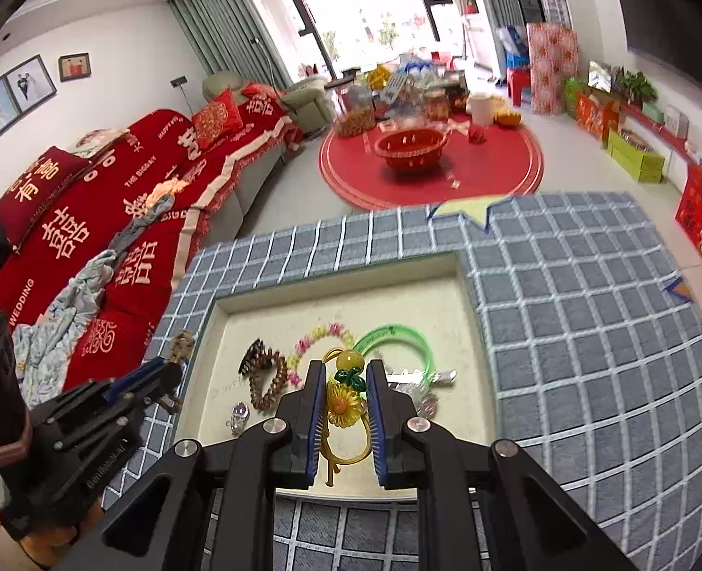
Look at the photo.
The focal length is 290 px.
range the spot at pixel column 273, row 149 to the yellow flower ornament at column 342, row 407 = 200.5 centimeters
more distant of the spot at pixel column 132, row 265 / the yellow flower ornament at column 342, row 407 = The spot at pixel column 132, row 265
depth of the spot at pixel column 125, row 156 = 124.8 centimeters
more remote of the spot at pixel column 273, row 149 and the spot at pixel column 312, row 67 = The spot at pixel column 312, row 67
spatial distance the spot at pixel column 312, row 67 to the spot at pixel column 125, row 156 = 323.0 centimeters
